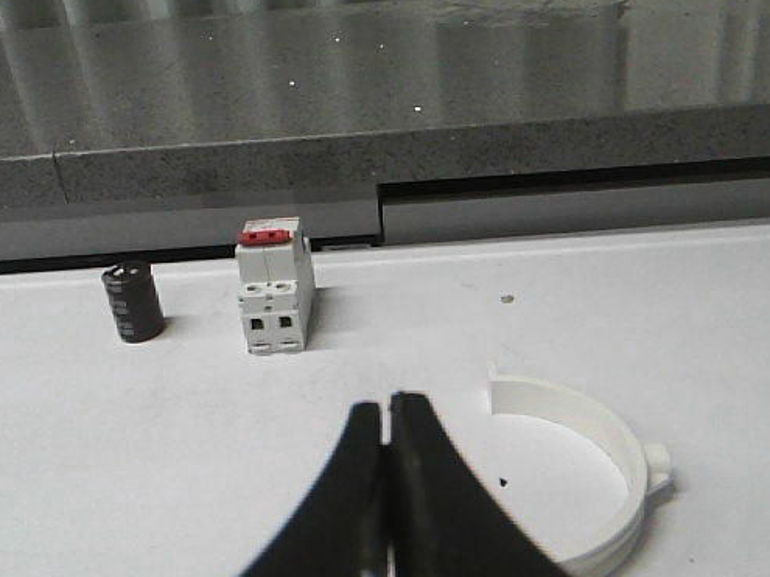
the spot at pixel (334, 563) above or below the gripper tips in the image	below
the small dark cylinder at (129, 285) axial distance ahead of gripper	13.5 inches
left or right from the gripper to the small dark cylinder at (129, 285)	left
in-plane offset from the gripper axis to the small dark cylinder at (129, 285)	6.4 inches to the left, 4.7 inches down
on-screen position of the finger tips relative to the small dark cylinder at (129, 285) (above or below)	below
